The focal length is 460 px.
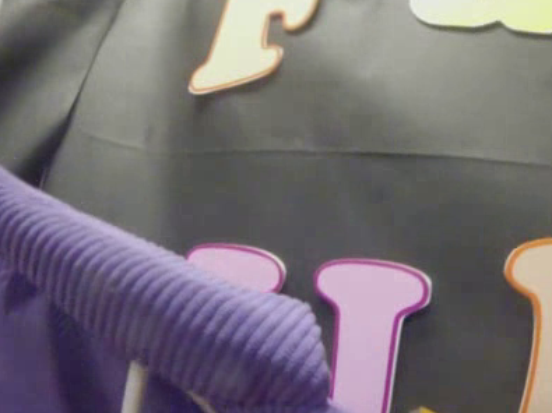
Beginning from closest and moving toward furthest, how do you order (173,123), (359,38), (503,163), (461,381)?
(461,381)
(503,163)
(359,38)
(173,123)

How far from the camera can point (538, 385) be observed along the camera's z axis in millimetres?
286

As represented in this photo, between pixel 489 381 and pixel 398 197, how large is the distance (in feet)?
0.685

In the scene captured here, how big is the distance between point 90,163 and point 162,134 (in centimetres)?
12.3

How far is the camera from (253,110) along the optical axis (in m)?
0.529

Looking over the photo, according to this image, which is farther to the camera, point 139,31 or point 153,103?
point 139,31

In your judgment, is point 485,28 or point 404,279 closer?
point 404,279

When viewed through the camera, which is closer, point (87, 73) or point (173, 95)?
point (173, 95)

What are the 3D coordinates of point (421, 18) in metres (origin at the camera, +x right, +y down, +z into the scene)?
(0.166, -0.265, 0.482)

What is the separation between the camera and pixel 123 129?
0.614 m

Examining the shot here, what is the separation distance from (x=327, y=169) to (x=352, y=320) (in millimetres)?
173

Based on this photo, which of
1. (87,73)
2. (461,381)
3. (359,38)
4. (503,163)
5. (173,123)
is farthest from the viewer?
(87,73)

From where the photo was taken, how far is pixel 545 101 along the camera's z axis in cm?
37.4

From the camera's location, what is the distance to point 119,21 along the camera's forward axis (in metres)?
0.755

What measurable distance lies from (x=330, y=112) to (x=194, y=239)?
0.728 feet

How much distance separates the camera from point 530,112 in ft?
1.234

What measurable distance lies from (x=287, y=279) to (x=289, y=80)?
10.57 inches

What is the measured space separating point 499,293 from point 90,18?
0.814 meters

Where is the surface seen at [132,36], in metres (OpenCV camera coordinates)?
(-0.269, -0.337, 0.718)

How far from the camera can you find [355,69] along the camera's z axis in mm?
486

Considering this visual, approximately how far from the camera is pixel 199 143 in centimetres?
55.2

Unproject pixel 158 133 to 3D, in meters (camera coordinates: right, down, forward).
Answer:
(-0.163, -0.113, 0.592)

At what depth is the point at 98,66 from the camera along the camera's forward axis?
27.43 inches
